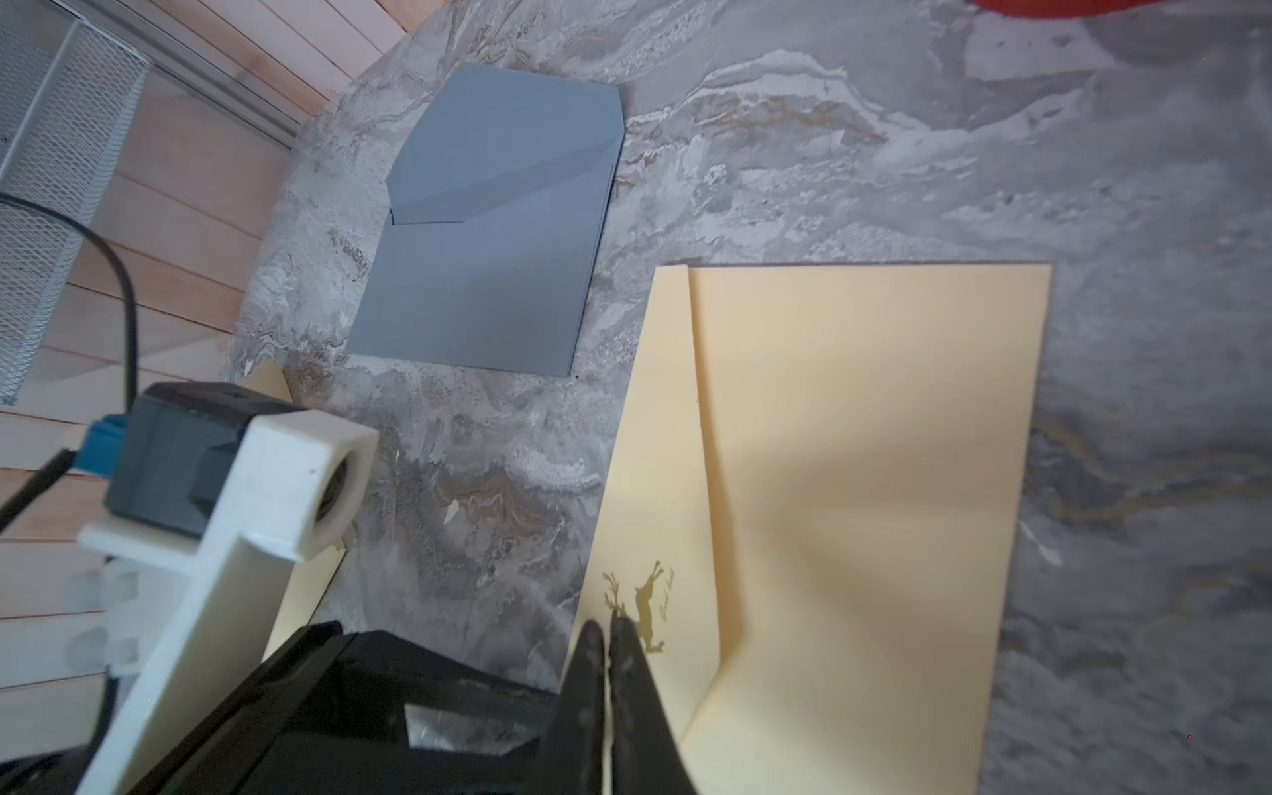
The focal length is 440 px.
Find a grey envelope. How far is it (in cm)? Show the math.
Position in the image: (496, 226)
Edge pixels: (457, 367), (525, 72)
Span in the image = sqrt((525 - 457)^2 + (367 - 72)^2) = 303 px
Actual span: about 16.9 cm
Depth = focal length * actual span / span in the image = 440 * 16.9 / 303 = 24.5 cm
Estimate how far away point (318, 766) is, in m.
0.095
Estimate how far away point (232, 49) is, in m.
0.510
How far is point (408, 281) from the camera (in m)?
0.302
